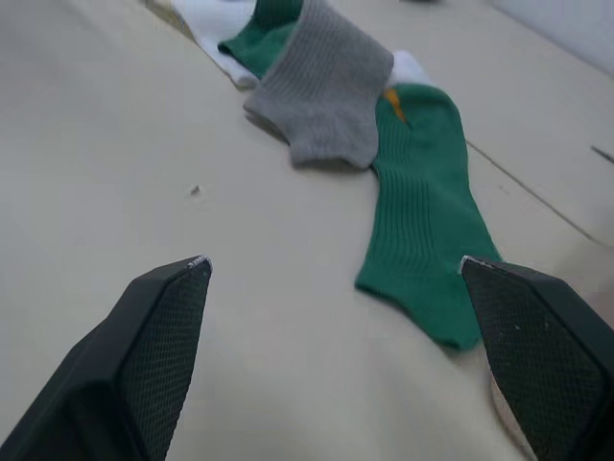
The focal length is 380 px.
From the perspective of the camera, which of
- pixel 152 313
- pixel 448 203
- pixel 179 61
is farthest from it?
pixel 179 61

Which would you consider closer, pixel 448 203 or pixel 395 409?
pixel 395 409

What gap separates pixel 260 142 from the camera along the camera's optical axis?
0.797ft

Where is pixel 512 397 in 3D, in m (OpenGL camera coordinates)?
(0.043, -0.036, -0.079)

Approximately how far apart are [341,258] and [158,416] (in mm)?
143

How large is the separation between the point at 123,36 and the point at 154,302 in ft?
0.94

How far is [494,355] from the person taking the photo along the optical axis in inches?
3.41

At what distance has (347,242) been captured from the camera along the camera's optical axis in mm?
210

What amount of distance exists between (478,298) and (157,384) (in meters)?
0.08

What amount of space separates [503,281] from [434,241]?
13.4cm

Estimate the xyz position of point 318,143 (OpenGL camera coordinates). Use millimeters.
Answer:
(7, 54, -239)

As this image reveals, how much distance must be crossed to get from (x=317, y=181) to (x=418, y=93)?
12.0cm

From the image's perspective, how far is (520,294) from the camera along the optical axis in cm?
7.5

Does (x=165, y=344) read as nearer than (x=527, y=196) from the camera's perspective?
Yes

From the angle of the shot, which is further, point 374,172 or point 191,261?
point 374,172

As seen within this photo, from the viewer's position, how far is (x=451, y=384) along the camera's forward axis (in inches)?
6.79

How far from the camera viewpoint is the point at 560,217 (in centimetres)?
28.1

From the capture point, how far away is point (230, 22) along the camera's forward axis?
0.30m

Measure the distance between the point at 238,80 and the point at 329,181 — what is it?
110 mm

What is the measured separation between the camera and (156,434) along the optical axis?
6.6 cm

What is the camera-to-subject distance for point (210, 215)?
0.20 metres

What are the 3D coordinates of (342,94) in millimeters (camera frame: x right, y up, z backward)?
(25, 93, -263)

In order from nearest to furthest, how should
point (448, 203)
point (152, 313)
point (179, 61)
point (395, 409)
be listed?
point (152, 313)
point (395, 409)
point (448, 203)
point (179, 61)
